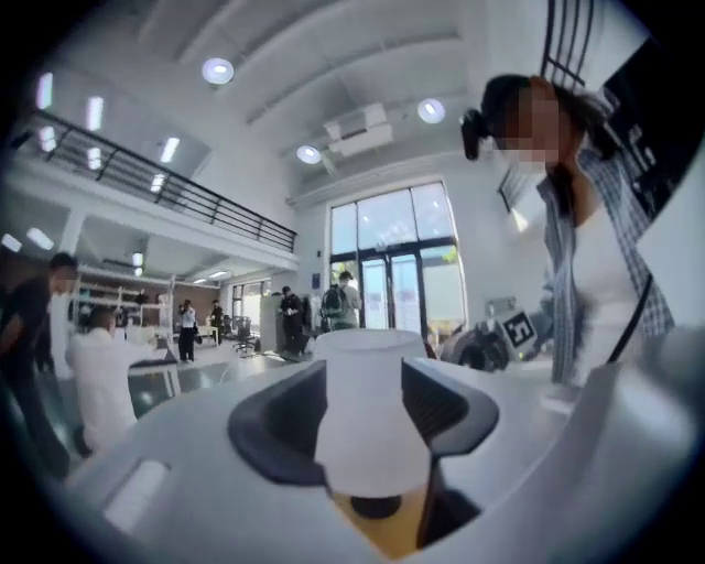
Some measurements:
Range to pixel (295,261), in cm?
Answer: 432.5cm.
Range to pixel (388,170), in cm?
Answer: 347.1cm.
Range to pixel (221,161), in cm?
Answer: 248.9cm.
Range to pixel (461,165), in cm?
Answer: 308.1cm.
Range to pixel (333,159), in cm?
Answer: 380.4cm.
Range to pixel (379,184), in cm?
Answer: 377.6cm.
